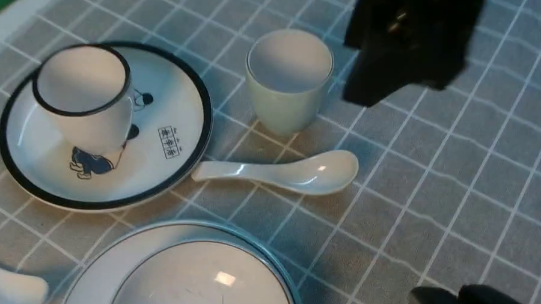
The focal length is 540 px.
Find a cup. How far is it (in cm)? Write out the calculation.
Location: (290, 60)
Opposite edges: (269, 130), (299, 30)
Size in pixels = sqrt((299 - 269)**2 + (130 - 30)**2) = 104 px
True size ~ 9.0 cm
Distance from the camera = focal length * true size / size in pixels = 540 * 9.0 / 104 = 46.7 cm
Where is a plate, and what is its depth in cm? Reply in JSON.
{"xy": [84, 182], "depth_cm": 47.5}
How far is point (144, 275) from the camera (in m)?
0.39
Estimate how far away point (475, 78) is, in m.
0.54
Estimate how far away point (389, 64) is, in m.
0.30
